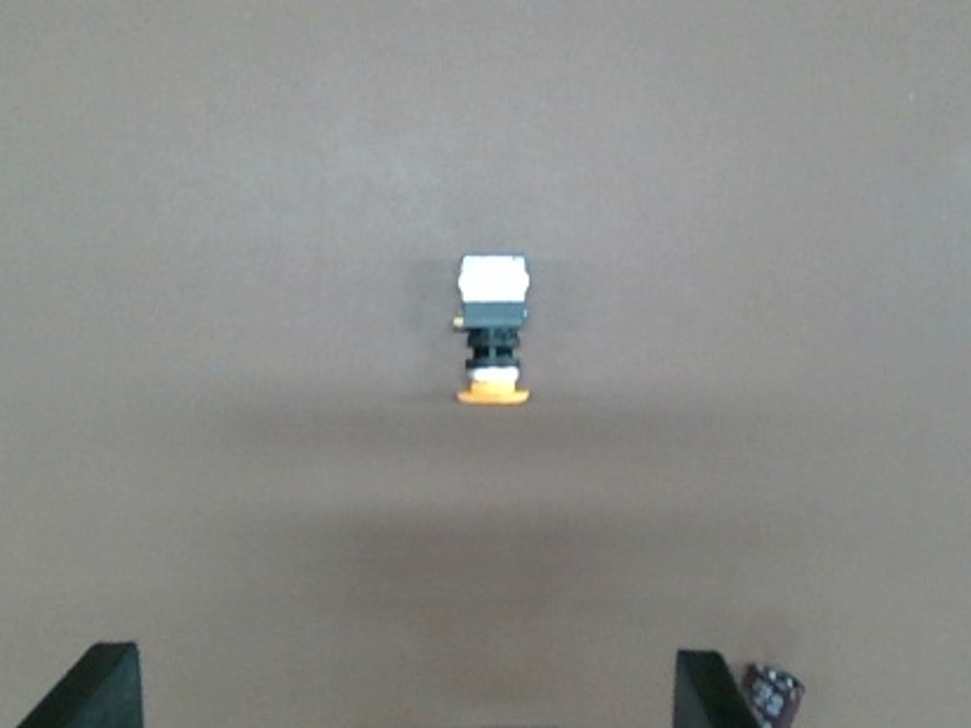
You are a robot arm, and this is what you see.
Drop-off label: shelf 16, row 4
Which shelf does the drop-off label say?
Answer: The label says shelf 16.
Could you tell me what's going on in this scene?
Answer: A small object with a white top, a dark middle and a yellow-orange end lies on a plain grayish-brown surface. Two dark gripper fingers poke in at the bottom corners, and a small dark piece with pale specks sits next to the right one. The rest of the surface is mostly bare.
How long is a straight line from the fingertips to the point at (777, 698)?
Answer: 40.8 cm
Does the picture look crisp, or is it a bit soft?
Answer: A bit soft and grainy.
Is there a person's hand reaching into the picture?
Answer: No, there isn't.
